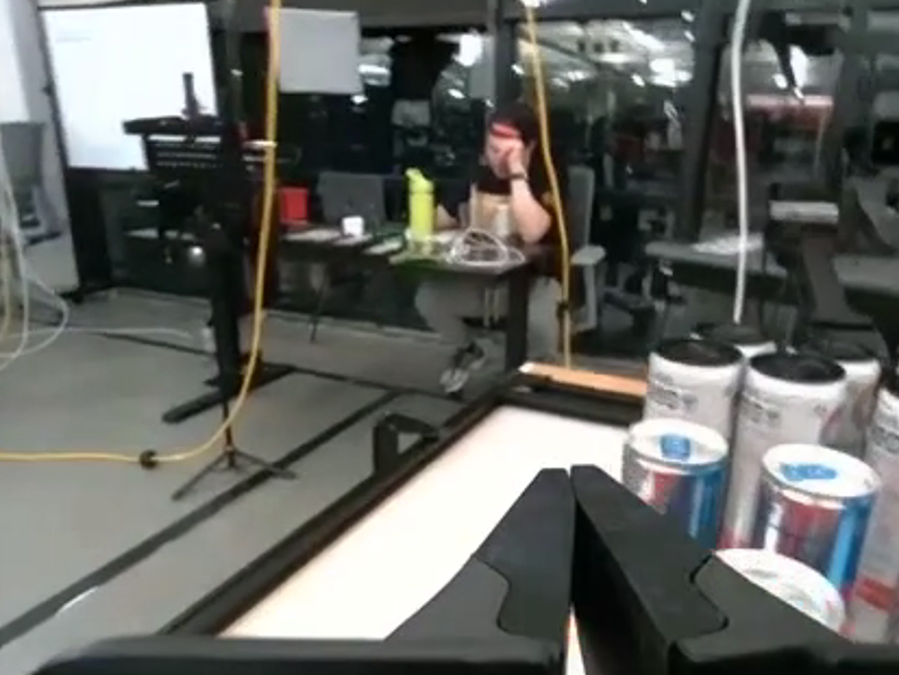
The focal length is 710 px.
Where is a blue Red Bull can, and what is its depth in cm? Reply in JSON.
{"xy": [817, 495], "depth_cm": 32.6}
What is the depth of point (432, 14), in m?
3.532
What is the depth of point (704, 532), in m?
0.361
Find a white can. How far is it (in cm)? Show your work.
Location: (695, 369)
Opposite edges: (648, 377), (734, 393)
Apparent size = sqrt((734 - 648)^2 + (393 - 377)^2) = 87 px
True size ≈ 5.2 cm
Depth = focal length * true size / apparent size = 710 * 5.2 / 87 = 42.4 cm
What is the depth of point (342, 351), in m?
4.021
